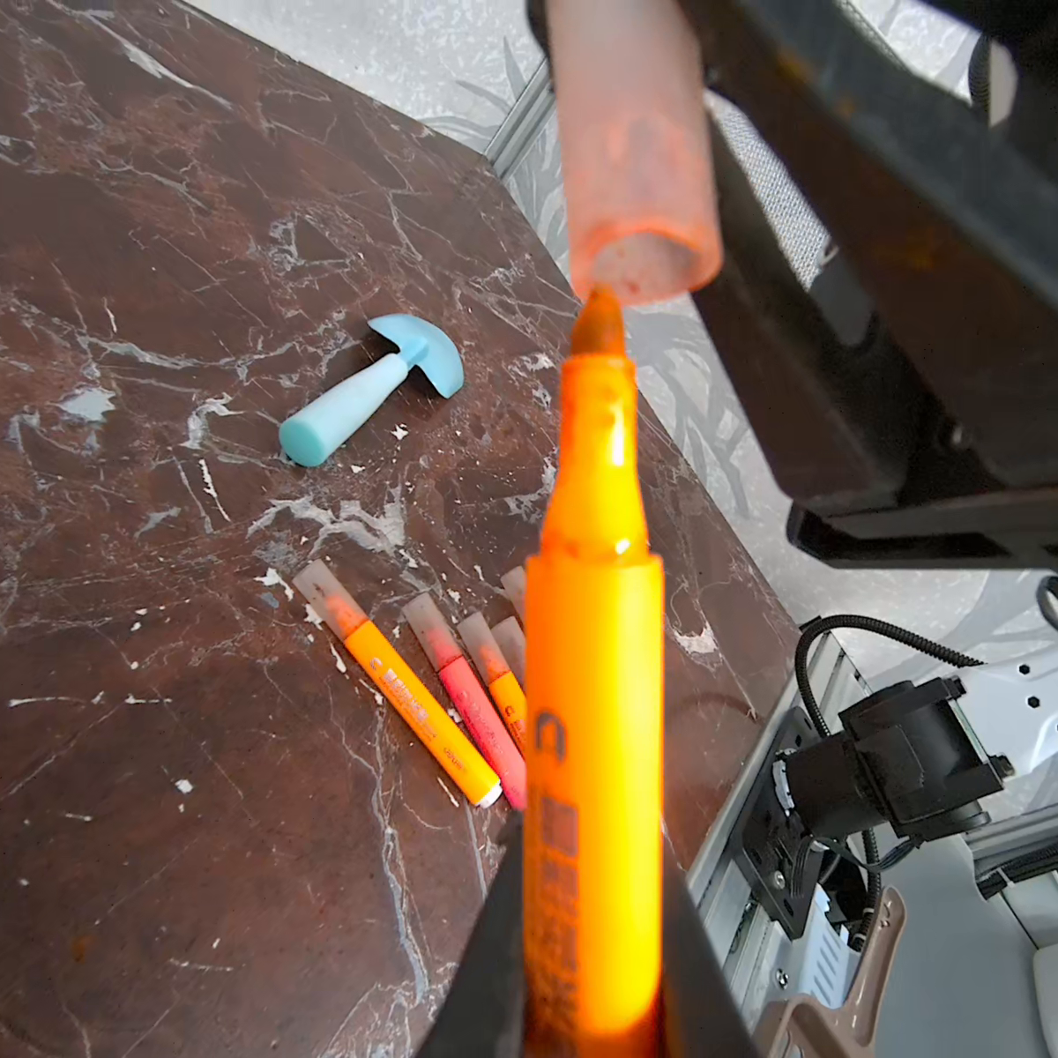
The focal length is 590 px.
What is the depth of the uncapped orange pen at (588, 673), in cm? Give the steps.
Actual span ≈ 1.4 cm
Edge pixels: (529, 673), (663, 674)
Apparent span = √((663 - 529)² + (674 - 673)²) = 134 px
Distance from the camera = focal length × actual span / apparent span = 590 × 1.4 / 134 = 6.2 cm
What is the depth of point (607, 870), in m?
0.06
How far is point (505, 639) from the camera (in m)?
0.34
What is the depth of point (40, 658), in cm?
19.8
